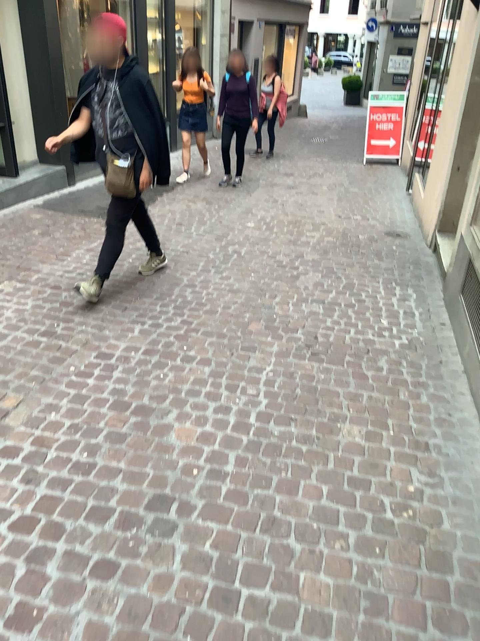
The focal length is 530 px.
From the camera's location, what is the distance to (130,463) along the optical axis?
2.15 m

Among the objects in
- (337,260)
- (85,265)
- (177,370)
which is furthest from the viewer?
(337,260)

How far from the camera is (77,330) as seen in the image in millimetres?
3199

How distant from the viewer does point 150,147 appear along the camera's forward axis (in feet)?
11.1

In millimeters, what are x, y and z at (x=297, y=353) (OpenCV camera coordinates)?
(336, 227, 3059)

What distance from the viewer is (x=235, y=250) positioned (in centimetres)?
469

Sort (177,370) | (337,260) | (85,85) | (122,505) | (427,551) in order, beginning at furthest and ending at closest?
(337,260) > (85,85) > (177,370) > (122,505) > (427,551)

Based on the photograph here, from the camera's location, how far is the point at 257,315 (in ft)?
11.5

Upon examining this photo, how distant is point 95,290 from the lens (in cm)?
359

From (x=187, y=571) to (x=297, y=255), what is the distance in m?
3.29

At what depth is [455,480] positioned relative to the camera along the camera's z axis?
2.11 metres

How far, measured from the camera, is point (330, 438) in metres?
2.34

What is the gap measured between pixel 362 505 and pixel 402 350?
1.36 meters

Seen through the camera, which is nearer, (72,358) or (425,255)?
(72,358)

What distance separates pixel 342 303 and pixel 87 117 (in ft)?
6.96

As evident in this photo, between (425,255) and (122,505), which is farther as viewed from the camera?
(425,255)

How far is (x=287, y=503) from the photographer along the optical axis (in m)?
1.97

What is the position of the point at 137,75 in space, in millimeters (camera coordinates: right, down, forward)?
(-634, -1487, 3326)

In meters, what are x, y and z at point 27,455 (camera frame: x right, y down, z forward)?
(-0.86, 0.58, 2.17)

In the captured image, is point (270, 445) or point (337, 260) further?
point (337, 260)

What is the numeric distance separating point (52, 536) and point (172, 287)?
2288mm

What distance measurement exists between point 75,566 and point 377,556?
98 centimetres

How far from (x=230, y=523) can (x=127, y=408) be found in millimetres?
852
